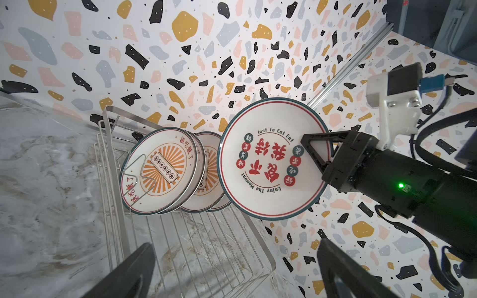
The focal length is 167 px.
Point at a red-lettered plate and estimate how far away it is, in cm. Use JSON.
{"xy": [268, 159], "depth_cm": 29.8}
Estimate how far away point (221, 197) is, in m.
0.379
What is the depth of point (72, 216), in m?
0.263
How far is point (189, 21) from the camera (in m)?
0.404
